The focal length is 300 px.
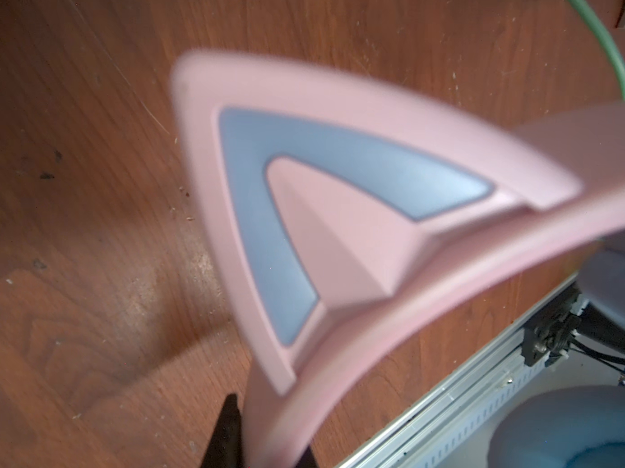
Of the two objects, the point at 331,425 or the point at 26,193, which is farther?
the point at 331,425

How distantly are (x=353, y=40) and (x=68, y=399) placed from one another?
0.214 meters

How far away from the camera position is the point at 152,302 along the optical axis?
0.137 m

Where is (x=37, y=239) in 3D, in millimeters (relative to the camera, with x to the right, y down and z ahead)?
(-107, 2, 103)

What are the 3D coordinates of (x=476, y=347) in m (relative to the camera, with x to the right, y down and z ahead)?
(0.166, 0.111, 0.356)

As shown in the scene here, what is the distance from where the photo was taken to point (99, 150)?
0.348 ft

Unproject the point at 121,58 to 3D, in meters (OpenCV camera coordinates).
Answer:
(-0.071, -0.061, 0.102)

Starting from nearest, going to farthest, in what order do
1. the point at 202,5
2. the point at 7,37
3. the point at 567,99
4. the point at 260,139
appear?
the point at 260,139, the point at 7,37, the point at 202,5, the point at 567,99

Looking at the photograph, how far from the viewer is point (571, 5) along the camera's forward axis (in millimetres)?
246

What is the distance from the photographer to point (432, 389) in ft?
1.095

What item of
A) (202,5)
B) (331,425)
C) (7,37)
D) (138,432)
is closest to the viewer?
(7,37)

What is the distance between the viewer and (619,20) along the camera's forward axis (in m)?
0.288

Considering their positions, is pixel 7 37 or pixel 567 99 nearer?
pixel 7 37

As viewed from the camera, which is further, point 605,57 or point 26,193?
point 605,57

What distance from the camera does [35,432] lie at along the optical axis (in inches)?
4.88

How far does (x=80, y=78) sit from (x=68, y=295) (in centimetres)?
8.3

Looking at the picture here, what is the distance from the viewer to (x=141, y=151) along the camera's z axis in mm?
115

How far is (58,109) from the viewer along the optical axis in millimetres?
95

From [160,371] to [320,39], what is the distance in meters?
0.176

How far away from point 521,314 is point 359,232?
41.3cm

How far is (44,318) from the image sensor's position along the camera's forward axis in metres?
0.112

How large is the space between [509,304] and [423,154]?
37.4 centimetres

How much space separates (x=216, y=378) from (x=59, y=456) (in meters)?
0.084
